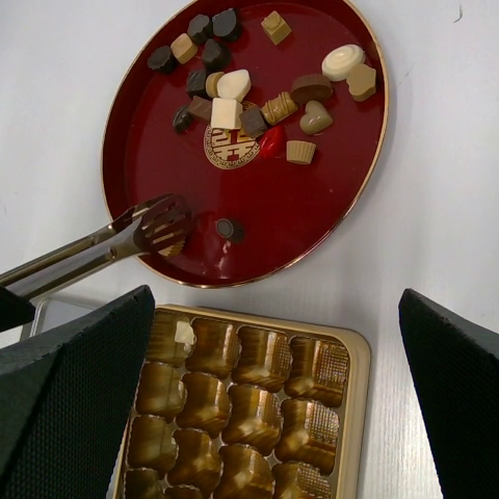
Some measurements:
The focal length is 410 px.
**How far ahead of the fingertips, along the gripper's axis, is the red plate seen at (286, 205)?
[1] 30.5cm
[2] 10.5cm
[3] 6.2cm
[4] 17.9cm**
[4] 17.9cm

**Is the chocolate seen at (226, 21) further left than the gripper is?
[1] No
[2] Yes**
[2] Yes

**Along the tool's pointing axis, how far past the tip is the chocolate seen at (226, 21)?
[1] 35.4cm
[2] 22.2cm**
[1] 35.4cm

**How far do the fingertips need to slide left or right to match up with the red plate? (in centimetres)**
right by 0.6cm

